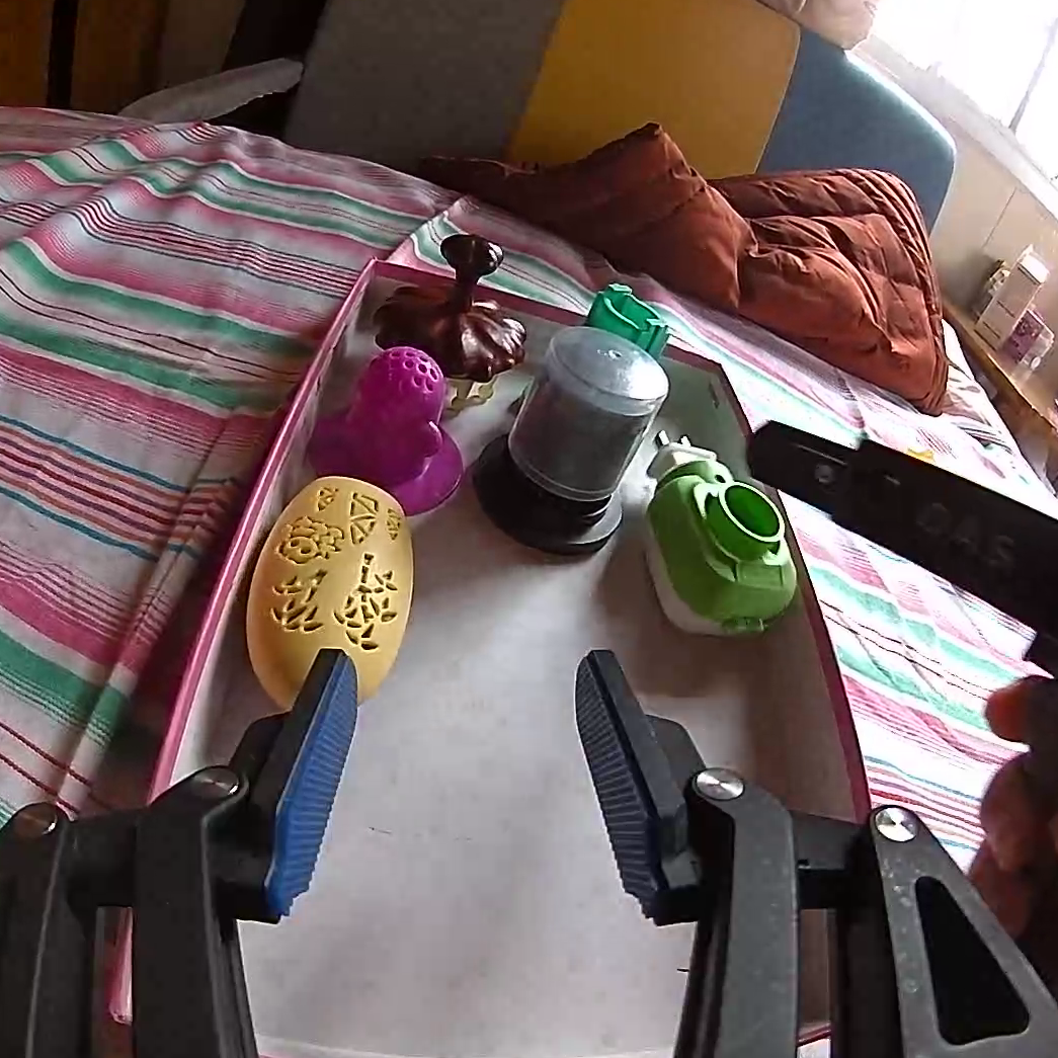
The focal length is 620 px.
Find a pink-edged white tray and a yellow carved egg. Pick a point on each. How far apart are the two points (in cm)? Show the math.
Pink-edged white tray: pixel (465, 944), depth: about 12.3 cm
Yellow carved egg: pixel (329, 583), depth: about 15.2 cm
Offset across the image: about 9.3 cm
Depth offset = 15.2 - 12.3 = 2.9 cm
Distance = sqrt(offset across the image^2 + depth offset^2) = sqrt(9.3^2 + 2.9^2) = 9.7 cm
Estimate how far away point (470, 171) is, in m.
0.453
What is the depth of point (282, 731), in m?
0.083
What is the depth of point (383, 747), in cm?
15.5
